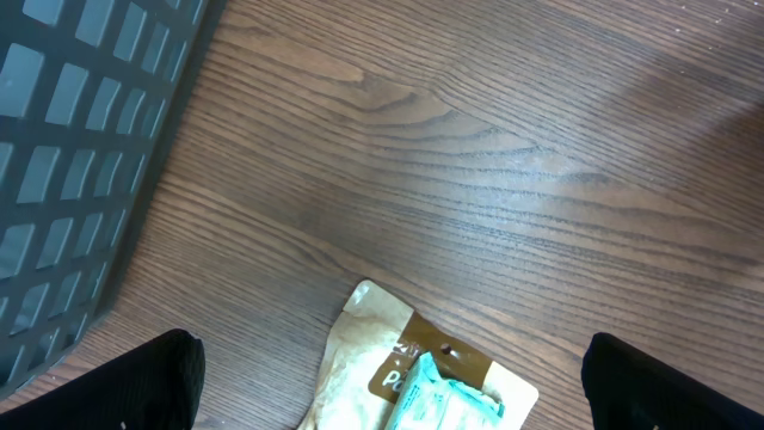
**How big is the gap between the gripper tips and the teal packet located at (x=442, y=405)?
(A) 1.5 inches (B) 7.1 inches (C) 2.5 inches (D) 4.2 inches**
(B) 7.1 inches

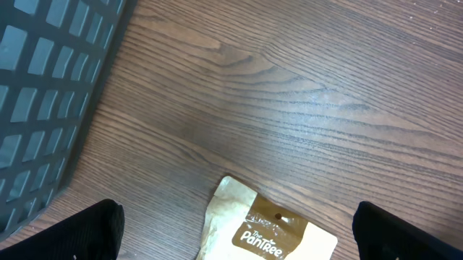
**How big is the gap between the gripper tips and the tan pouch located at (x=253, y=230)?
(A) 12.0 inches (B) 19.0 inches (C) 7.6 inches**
(C) 7.6 inches

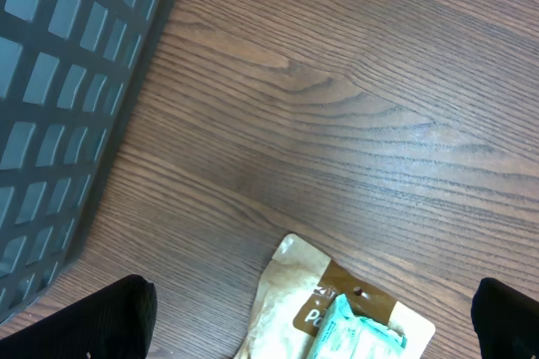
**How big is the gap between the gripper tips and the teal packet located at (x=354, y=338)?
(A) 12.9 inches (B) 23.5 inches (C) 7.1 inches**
(C) 7.1 inches

